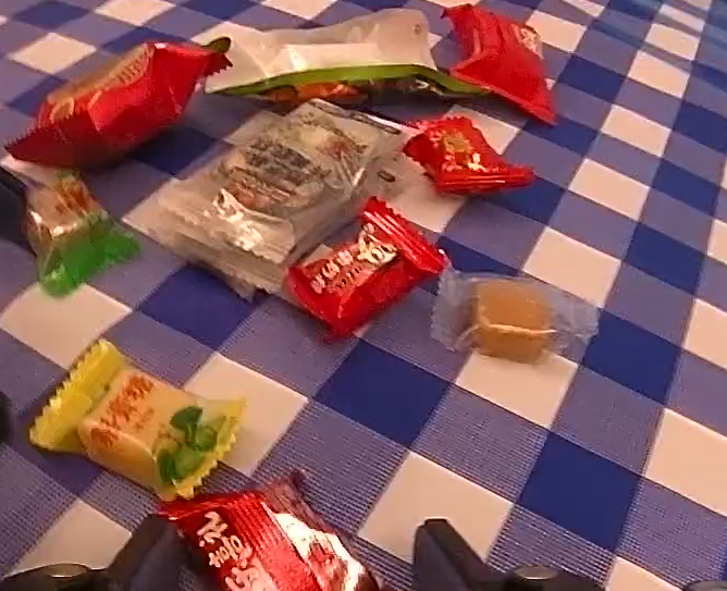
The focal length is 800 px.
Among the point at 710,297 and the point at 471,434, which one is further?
the point at 710,297

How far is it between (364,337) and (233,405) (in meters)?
0.048

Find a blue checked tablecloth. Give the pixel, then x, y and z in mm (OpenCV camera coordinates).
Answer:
(680, 199), at (125, -38, 302)

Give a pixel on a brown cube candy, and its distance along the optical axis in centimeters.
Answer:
(512,319), 22.1 centimeters

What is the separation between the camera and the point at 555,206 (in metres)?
0.284

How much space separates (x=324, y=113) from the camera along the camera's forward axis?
0.267 m

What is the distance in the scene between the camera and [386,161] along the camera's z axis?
258mm

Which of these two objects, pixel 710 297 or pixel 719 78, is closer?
pixel 710 297

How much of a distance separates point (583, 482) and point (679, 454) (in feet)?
0.110

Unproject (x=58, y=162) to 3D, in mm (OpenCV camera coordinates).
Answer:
(-99, -44, 251)

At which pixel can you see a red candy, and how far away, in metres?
(288, 586), 0.151 metres

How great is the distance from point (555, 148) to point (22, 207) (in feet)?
0.674

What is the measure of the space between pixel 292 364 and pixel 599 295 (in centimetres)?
10.3

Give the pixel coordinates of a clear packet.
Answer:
(278, 188)

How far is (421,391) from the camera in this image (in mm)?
212

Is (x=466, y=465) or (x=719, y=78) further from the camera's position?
(x=719, y=78)

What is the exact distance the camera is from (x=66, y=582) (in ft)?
0.300

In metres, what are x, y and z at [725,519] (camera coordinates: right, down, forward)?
(0.096, 0.057, 0.194)

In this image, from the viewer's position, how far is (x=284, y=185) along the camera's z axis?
0.763ft

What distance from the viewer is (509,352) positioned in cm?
22.3

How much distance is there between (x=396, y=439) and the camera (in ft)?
0.654
